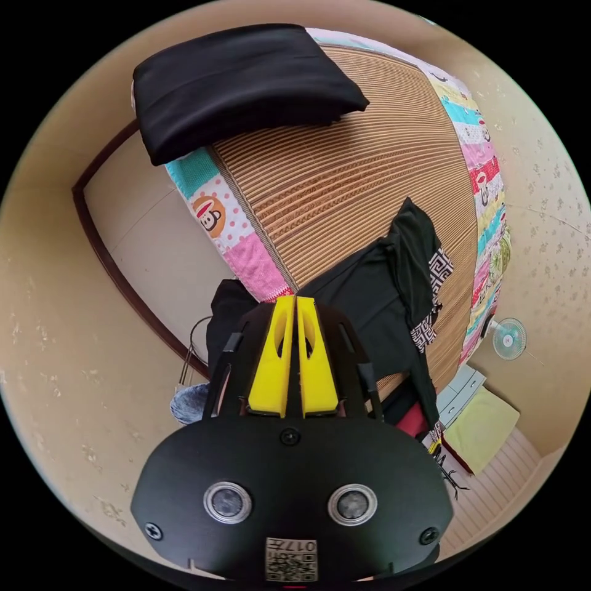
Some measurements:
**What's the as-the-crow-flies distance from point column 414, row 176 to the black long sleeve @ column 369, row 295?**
Straight line: 33.9 centimeters.

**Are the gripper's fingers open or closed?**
Closed or nearly closed

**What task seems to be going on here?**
Probably folding or tidying clothes

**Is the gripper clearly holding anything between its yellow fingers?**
No, nothing visible

